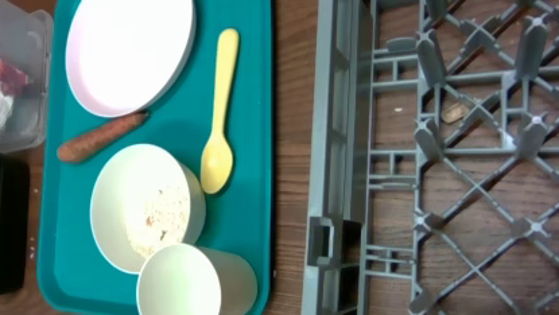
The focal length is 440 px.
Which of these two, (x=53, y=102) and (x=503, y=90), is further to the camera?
(x=53, y=102)

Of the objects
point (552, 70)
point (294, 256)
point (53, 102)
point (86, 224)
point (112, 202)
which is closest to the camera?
point (552, 70)

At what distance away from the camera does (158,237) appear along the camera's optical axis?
0.404 meters

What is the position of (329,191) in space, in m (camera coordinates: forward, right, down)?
(0.278, 0.030, 0.022)

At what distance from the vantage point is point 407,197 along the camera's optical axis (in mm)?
339

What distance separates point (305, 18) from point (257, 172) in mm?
144

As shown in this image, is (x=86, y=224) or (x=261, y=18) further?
(x=86, y=224)

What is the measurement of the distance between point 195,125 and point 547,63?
282 mm

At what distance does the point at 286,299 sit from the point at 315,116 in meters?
0.172

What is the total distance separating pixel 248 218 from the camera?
1.276ft

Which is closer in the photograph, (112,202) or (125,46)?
(112,202)

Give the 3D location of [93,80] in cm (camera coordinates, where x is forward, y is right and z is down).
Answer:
(49.3, -21.8, -9.2)

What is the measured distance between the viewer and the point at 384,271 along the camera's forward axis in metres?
0.328

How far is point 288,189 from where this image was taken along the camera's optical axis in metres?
0.382

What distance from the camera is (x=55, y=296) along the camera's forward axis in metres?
0.461

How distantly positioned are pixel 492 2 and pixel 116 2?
380 millimetres

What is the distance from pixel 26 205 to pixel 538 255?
53.6 centimetres

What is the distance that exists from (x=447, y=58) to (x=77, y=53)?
400mm

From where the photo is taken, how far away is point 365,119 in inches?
13.41

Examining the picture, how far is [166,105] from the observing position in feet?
1.473

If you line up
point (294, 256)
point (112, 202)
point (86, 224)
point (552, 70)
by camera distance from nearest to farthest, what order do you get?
point (552, 70)
point (294, 256)
point (112, 202)
point (86, 224)

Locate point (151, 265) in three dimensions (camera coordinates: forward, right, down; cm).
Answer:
(32.3, -9.9, 8.4)

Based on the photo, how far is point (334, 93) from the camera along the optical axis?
0.292m
